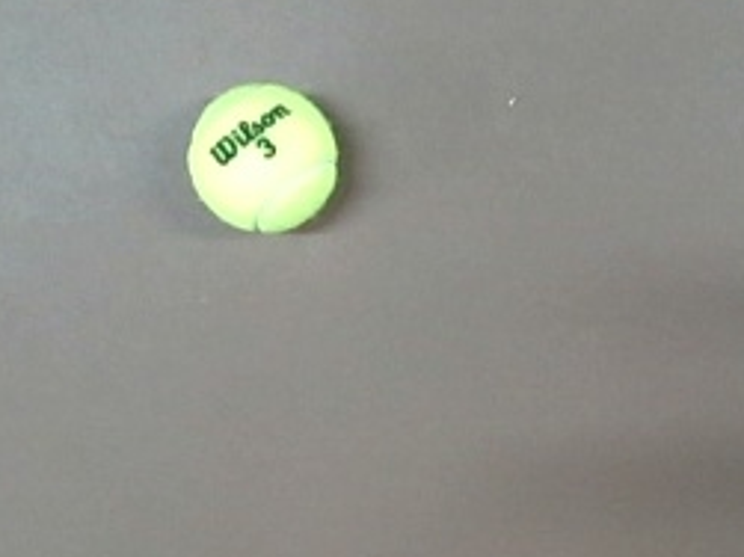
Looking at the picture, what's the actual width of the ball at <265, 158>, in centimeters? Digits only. 6.8
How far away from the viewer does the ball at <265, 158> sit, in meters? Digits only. 0.511
